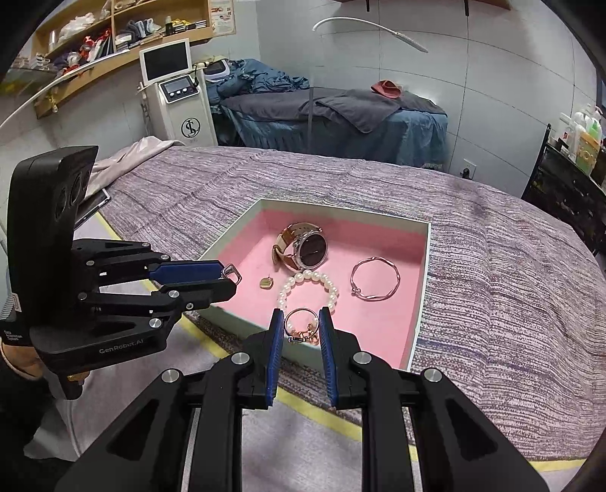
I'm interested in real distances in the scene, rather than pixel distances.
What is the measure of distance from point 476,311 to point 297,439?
0.187m

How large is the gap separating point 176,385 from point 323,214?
0.720 feet

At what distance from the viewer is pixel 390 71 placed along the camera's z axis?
1.036 meters

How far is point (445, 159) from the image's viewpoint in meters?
1.091

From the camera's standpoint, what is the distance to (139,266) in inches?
5.69

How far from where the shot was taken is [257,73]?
55.78 inches

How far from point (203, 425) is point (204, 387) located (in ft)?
0.073

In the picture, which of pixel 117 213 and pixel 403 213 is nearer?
pixel 403 213

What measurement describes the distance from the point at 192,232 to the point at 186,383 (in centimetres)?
29.0

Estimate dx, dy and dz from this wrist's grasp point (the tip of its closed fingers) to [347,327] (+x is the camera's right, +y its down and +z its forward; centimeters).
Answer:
(3.7, 2.6, 6.2)

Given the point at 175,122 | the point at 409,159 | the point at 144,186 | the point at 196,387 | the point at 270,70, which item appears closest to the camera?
the point at 196,387

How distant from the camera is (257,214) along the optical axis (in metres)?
0.279

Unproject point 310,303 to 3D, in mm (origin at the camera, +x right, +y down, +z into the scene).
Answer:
(7, 46, 217)

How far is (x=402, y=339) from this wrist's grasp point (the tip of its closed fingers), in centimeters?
9.8

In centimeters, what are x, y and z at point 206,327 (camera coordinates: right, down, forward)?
(-9.7, 7.2, 21.1)

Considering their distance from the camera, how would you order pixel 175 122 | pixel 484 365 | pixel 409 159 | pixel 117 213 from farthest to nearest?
pixel 175 122 → pixel 409 159 → pixel 117 213 → pixel 484 365

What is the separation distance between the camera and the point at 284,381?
16.4 centimetres

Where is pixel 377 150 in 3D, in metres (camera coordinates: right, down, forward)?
(0.278, -0.390, 0.775)

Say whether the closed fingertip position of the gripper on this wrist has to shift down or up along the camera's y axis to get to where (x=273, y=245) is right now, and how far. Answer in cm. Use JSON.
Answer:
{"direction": "up", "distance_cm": 4.7}

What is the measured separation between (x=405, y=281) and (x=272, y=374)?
0.179 meters

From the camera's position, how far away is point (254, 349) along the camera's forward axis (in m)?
0.088

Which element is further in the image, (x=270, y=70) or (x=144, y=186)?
(x=270, y=70)

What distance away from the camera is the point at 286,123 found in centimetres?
100.9

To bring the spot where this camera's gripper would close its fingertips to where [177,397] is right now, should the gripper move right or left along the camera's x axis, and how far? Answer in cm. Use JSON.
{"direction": "left", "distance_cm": 4.2}

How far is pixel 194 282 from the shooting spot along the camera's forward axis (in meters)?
0.143

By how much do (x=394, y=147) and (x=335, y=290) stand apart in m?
0.756
